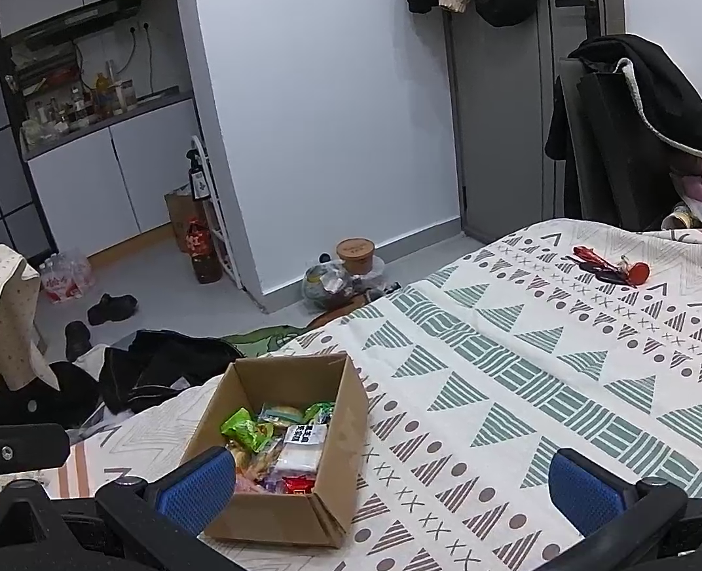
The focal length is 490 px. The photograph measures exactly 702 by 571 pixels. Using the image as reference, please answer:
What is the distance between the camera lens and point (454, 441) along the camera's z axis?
0.528 metres

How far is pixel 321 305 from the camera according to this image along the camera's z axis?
67.79 inches

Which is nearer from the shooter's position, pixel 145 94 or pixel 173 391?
pixel 173 391

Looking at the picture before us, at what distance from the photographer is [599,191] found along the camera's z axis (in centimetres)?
96.4

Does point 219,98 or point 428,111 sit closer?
point 219,98

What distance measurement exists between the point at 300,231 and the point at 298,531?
142.1 cm

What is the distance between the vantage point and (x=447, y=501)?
17.87 inches

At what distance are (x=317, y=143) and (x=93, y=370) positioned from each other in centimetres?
114.7

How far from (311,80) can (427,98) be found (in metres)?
0.495

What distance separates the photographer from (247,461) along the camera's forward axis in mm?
523

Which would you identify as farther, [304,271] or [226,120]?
[304,271]

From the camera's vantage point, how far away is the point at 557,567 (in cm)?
5.6

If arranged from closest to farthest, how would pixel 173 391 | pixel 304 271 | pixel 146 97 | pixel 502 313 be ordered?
1. pixel 502 313
2. pixel 173 391
3. pixel 304 271
4. pixel 146 97

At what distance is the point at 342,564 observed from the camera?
416 mm

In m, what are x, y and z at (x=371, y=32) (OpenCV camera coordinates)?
(0.058, -0.911, 1.594)

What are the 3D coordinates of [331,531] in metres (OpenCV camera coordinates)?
(-0.021, 0.228, 0.418)

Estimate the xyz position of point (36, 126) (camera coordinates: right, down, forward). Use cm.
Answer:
(-181.3, -94.8, 229.3)

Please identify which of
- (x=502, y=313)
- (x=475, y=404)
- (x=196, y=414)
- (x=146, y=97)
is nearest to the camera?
(x=475, y=404)

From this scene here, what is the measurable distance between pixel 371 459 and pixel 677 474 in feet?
1.130

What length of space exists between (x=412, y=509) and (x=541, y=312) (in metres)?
0.391

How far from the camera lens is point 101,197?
8.112 ft

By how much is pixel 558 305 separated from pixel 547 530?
16.28 inches

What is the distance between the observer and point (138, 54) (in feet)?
8.811
